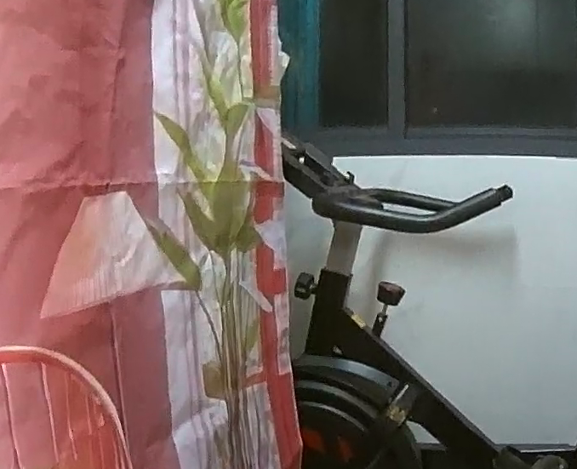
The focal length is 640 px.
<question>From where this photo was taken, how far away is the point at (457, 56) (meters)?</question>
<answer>1.53 m</answer>
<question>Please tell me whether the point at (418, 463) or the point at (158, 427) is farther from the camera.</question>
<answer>The point at (418, 463)</answer>
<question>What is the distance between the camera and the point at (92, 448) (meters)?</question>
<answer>0.66 m</answer>
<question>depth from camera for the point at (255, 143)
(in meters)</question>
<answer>1.05 m</answer>
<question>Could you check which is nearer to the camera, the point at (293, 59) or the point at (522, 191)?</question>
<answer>The point at (522, 191)</answer>
